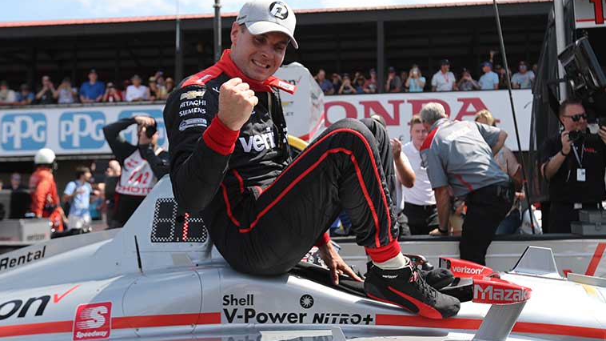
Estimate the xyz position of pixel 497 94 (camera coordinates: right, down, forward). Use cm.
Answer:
(423, -166, 1283)

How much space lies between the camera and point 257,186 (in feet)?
8.39

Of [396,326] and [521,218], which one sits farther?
[521,218]

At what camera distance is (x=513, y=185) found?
4.47 m

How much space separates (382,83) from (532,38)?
6.38 m

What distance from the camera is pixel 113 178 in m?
8.08

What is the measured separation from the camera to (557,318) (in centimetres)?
252

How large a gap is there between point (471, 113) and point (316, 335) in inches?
443

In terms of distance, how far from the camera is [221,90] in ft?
6.49

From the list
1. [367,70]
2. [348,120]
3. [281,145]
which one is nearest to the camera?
[348,120]

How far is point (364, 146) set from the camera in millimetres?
2270

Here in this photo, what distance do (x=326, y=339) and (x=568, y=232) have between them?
3228 mm

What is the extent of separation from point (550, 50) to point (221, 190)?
4.75 meters

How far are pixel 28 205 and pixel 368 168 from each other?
5238 millimetres

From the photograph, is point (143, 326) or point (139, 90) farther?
point (139, 90)

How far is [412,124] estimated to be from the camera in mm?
6110

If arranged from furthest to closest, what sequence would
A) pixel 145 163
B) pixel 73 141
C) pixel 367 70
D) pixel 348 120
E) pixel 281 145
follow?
1. pixel 367 70
2. pixel 73 141
3. pixel 145 163
4. pixel 281 145
5. pixel 348 120

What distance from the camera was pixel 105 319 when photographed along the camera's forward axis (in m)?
2.47

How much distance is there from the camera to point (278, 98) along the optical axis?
281cm

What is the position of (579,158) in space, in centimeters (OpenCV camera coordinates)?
(223, -9, 474)

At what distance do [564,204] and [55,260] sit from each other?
391 centimetres

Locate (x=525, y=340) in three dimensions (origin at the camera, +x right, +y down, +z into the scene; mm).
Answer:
(930, 709, 2447)

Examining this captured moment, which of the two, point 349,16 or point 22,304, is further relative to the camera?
point 349,16
